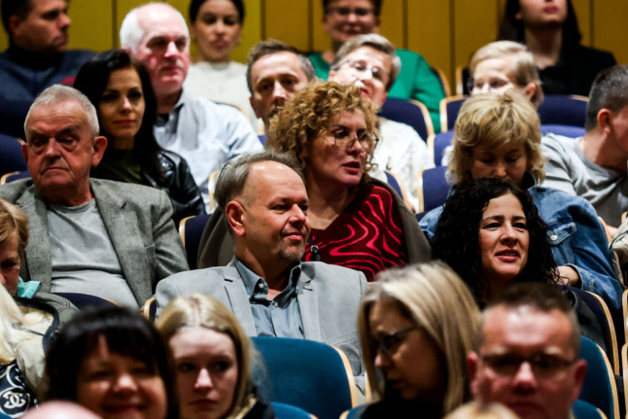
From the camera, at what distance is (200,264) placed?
20.3 ft

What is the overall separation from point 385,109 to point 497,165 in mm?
2853

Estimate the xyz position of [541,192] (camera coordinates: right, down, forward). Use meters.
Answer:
(0.60, -0.05, 6.43)

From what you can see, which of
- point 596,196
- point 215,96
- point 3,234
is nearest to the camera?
point 3,234

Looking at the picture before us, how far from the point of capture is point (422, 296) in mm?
4179

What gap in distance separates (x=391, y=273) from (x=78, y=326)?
90 centimetres

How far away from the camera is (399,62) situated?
362 inches

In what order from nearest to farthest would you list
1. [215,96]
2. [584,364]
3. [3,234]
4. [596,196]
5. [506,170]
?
1. [584,364]
2. [3,234]
3. [506,170]
4. [596,196]
5. [215,96]

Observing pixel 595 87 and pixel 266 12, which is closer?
pixel 595 87

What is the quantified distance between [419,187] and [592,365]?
105 inches

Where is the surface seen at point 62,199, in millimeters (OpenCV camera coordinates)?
(-672, -26, 6519)

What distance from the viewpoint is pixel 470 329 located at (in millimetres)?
4164

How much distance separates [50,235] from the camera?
6402 millimetres

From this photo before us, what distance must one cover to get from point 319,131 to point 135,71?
1.16 m

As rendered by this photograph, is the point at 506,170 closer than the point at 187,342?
No

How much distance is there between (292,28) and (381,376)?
6677mm

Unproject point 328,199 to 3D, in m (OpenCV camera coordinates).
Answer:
(0.04, -0.03, 6.50)

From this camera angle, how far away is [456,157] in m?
6.51

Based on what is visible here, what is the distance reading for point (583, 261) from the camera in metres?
6.17

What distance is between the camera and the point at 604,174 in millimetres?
7598

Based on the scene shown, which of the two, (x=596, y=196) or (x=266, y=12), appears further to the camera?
(x=266, y=12)

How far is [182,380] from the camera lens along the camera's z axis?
13.4ft

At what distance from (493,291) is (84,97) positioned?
1577 mm
